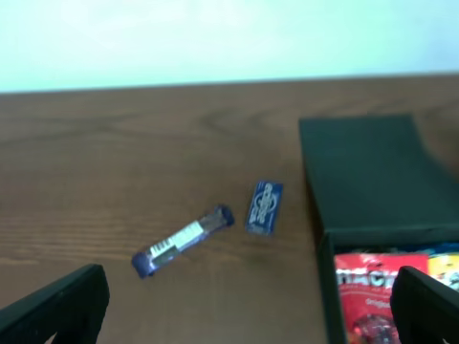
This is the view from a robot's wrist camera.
The actual length of the blue wrapper located at (269, 190) is close to 8 centimetres.
The photo places the blue wrapper located at (269, 190) at a depth of 45 centimetres.
In reality, the blue wrapper located at (269, 190) is 4 centimetres wide.
